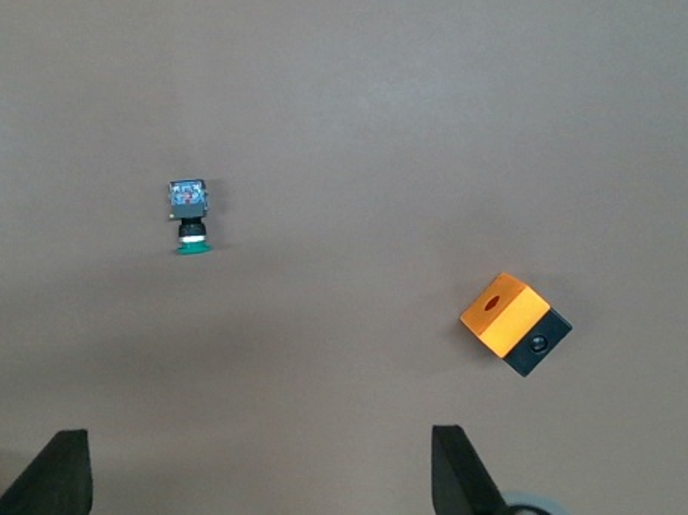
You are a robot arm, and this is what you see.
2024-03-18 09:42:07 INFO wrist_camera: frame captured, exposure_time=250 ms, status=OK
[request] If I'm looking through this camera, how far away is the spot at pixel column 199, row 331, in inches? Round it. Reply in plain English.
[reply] Somewhere near 26 inches.
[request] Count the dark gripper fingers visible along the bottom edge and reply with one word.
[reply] Two
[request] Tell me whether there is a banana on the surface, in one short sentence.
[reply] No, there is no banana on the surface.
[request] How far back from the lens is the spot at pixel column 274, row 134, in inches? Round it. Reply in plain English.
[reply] Roughly 24 inches.
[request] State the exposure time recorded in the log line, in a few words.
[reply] 250 ms
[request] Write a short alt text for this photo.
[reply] Two small objects, one with a green end and one orange and black, lie apart on a plain grey surface below a gripper's view.
